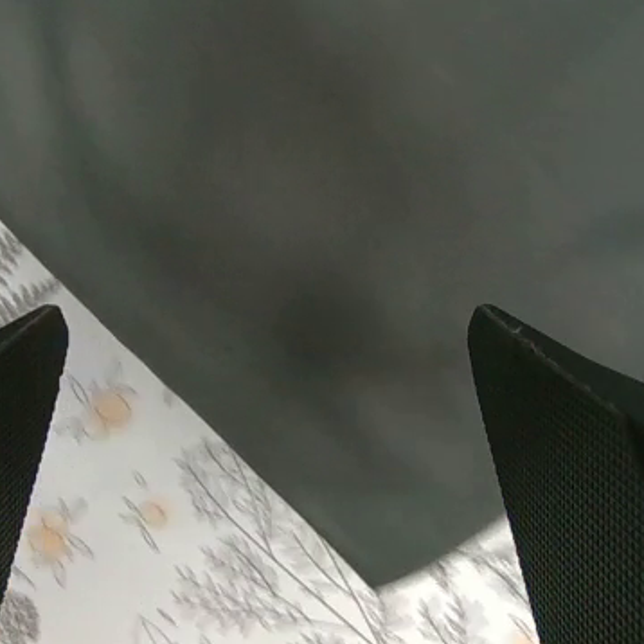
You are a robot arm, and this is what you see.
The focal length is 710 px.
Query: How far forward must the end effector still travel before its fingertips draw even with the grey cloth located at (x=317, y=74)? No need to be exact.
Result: Roughly 0.09 meters ahead of the tips.
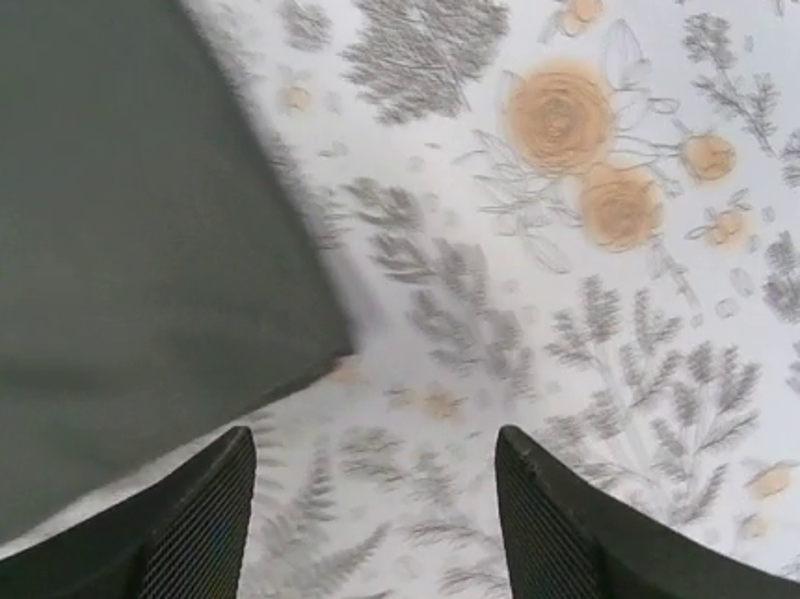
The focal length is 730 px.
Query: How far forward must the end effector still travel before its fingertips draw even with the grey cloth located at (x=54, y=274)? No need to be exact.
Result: Roughly 0.13 meters ahead of the tips.
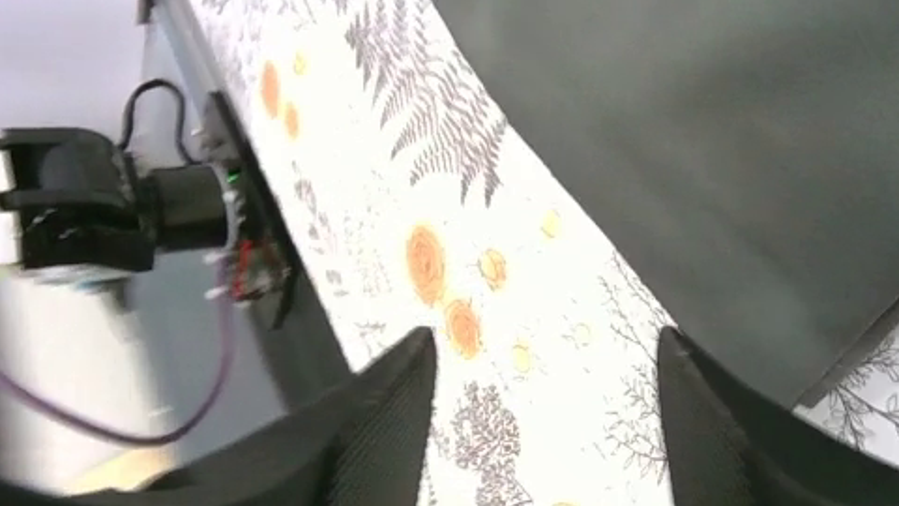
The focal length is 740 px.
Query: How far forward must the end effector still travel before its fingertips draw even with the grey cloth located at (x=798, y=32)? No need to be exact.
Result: Roughly 0.08 meters ahead of the tips.
